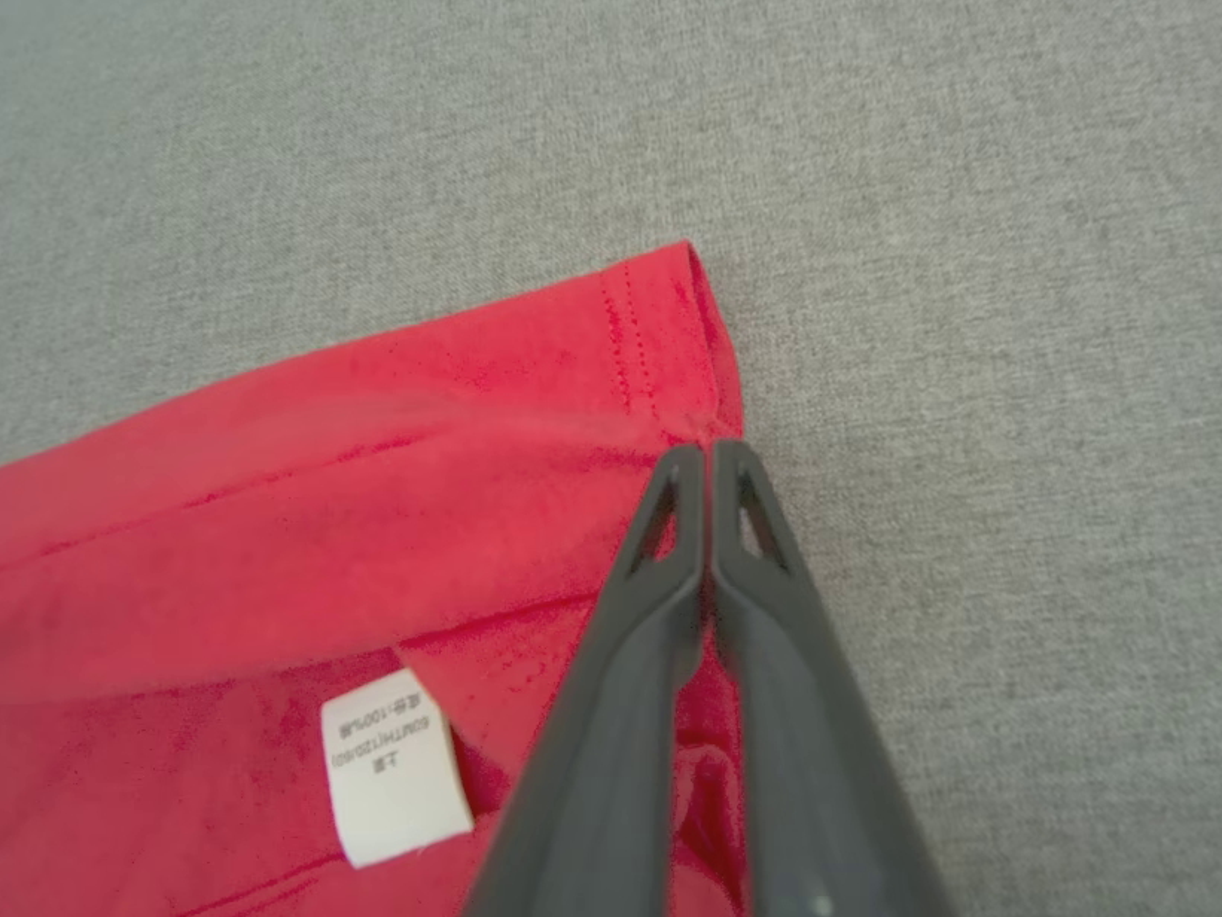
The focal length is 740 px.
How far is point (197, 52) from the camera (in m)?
0.219
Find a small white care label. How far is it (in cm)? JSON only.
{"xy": [398, 797], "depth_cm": 13.3}
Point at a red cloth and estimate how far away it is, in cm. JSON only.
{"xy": [40, 658], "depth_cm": 15.1}
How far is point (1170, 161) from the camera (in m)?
0.142
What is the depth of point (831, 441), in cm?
14.0
